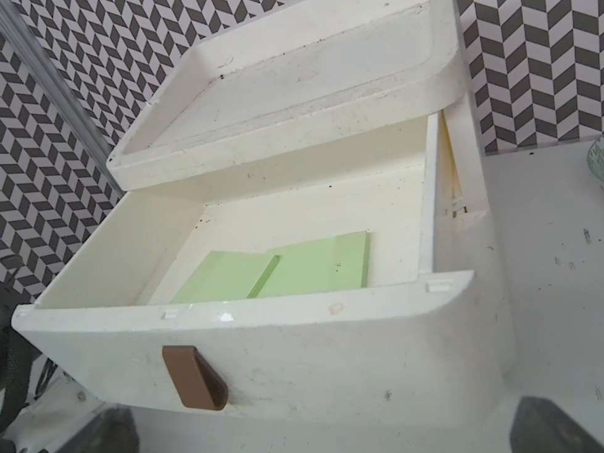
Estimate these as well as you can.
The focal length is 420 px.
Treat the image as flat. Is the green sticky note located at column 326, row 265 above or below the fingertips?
above
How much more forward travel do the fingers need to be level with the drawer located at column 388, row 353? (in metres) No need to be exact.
0.05
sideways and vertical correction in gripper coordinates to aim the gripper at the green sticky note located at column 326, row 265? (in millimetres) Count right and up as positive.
+18, -78
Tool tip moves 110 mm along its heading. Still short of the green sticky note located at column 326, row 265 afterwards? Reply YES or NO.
YES
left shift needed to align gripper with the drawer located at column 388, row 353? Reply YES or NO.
NO
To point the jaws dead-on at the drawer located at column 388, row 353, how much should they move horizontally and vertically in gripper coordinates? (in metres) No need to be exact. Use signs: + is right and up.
+0.03, -0.04
